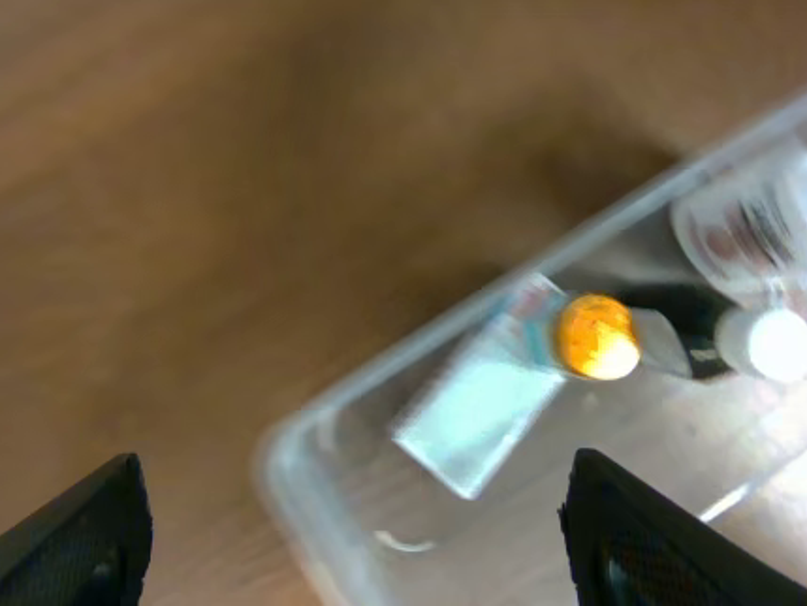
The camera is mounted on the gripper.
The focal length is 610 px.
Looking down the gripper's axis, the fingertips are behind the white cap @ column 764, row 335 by 5.6 in.
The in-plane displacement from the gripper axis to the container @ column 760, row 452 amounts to 9.5 in right and 7.5 in down.
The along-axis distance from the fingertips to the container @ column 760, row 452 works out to 8.3 in.
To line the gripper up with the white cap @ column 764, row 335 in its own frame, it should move 6.6 in right and 2.5 in down.
